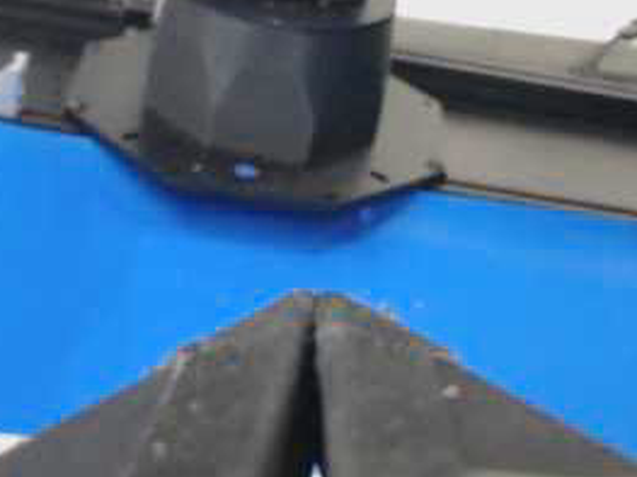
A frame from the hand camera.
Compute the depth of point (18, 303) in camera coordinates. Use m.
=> Roughly 0.660m from the viewpoint.
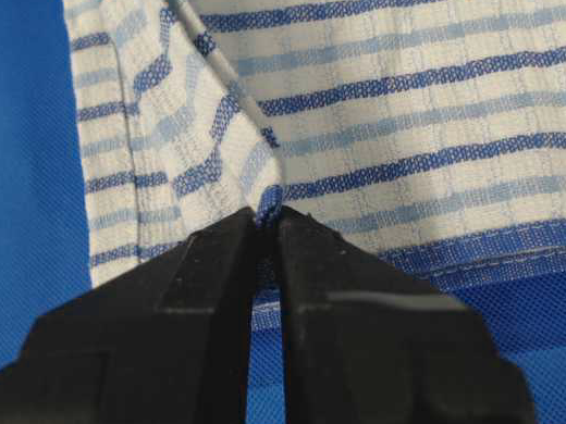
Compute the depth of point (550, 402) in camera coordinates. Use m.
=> Roughly 0.194m from the viewpoint.
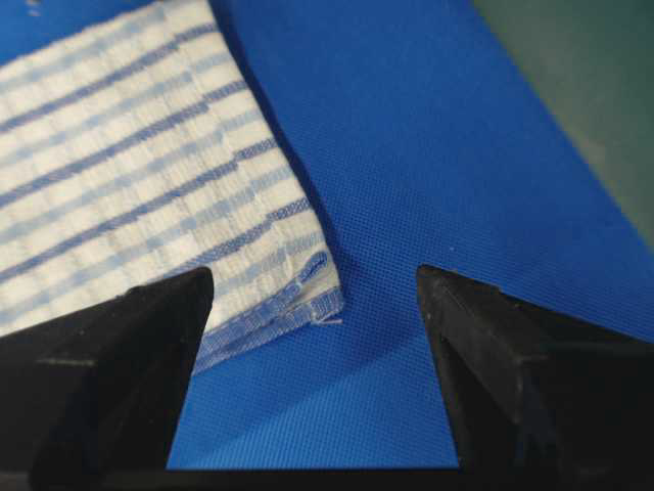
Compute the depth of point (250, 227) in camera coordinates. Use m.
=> Roughly 0.229m from the viewpoint.
